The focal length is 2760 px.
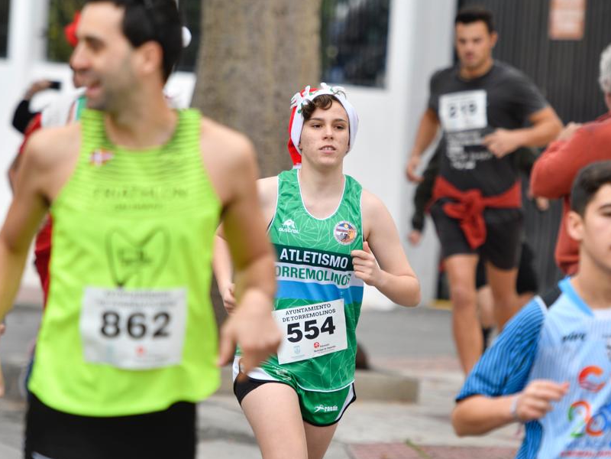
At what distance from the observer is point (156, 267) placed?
6521mm

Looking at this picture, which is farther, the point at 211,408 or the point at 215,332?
the point at 211,408

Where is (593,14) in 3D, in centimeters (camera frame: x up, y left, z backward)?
(197, -264, -2520)

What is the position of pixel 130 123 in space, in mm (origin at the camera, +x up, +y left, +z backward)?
(252, 418, -6583)

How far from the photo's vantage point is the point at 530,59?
1013 inches

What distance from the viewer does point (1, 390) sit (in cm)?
651

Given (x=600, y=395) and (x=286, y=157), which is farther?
(x=286, y=157)

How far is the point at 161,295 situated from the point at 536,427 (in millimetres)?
1070

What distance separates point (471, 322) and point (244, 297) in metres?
9.13

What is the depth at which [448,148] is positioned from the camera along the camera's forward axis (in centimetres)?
1655

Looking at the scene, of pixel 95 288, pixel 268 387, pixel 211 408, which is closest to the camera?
pixel 95 288

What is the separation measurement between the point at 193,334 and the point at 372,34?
1996cm

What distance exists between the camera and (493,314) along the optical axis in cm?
1677

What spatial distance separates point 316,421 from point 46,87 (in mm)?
6381

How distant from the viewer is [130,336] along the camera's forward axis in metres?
6.55

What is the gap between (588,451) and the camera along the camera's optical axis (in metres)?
6.83

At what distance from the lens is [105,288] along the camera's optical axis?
21.4 ft

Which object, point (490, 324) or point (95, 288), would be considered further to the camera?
point (490, 324)

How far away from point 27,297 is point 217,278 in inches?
583

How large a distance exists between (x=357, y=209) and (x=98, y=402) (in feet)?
11.3

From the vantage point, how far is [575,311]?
6927 millimetres

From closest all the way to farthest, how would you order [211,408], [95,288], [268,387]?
[95,288] → [268,387] → [211,408]

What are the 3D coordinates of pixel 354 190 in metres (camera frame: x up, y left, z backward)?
(0.14, -0.18, -9.94)
